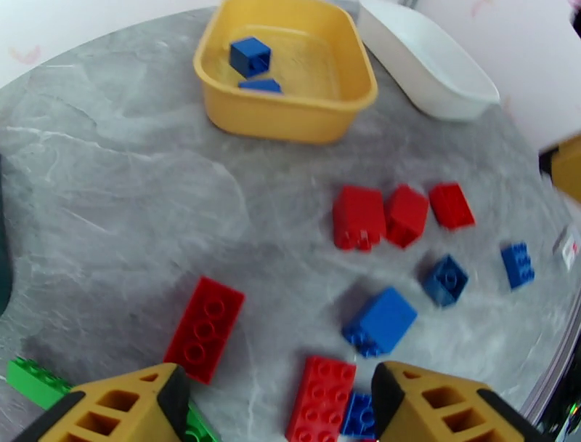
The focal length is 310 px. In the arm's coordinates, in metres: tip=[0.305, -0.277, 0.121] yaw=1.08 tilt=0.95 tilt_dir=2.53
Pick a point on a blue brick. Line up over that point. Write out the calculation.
Blue brick: pixel (444, 284)
Going straight down, the gripper lands at: (256, 373)
Gap right in the picture ≈ 0.151 m
Gap up in the picture ≈ 0.060 m
Picture right, in the arm's axes = (cos(yaw), sin(yaw)) = (cos(1.08), sin(1.08)) = (0.471, 0.882)
Picture up, in the arm's axes = (-sin(yaw), cos(yaw)) = (-0.882, 0.471)
Move = gap right * picture right + gap up * picture up = 0.151 * (0.471, 0.882) + 0.060 * (-0.882, 0.471) = (0.018, 0.161) m
Goal = tip + move = (0.305, -0.277) + (0.018, 0.161) = (0.323, -0.116) m
Distance to move = sqrt(0.018^2 + 0.161^2) = 0.162 m
Lined up before the move (within 0.02 m)? 0.162 >= 0.02, so no
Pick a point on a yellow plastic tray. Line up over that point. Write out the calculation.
Yellow plastic tray: pixel (319, 62)
Going straight down, the gripper lands at: (256, 373)
Gap right in the picture ≈ 0.065 m
Gap up in the picture ≈ 0.344 m
Picture right, in the arm's axes = (cos(yaw), sin(yaw)) = (cos(1.08), sin(1.08)) = (0.471, 0.882)
Picture up, in the arm's axes = (-sin(yaw), cos(yaw)) = (-0.882, 0.471)
Move = gap right * picture right + gap up * picture up = 0.065 * (0.471, 0.882) + 0.344 * (-0.882, 0.471) = (-0.273, 0.219) m
Goal = tip + move = (0.305, -0.277) + (-0.273, 0.219) = (0.032, -0.058) m
Distance to move = sqrt((-0.273)^2 + 0.219^2) = 0.350 m
Lined up before the move (within 0.02 m)? 0.350 >= 0.02, so no
